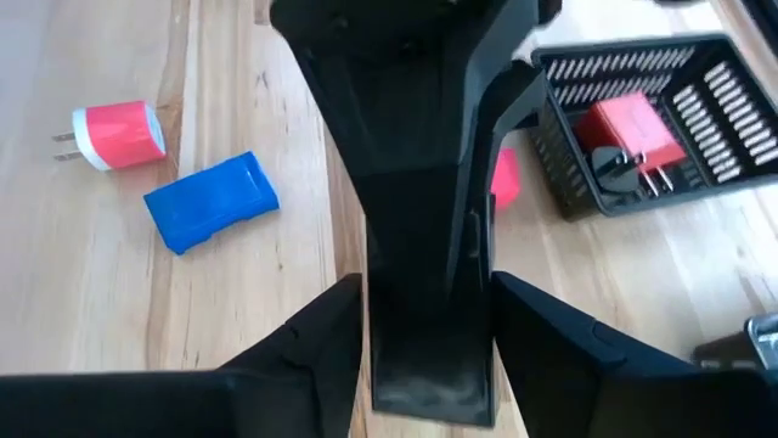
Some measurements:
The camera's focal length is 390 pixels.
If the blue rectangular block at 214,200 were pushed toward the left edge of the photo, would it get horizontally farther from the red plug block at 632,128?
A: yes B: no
A

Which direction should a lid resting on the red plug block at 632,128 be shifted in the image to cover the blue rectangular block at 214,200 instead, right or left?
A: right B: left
B

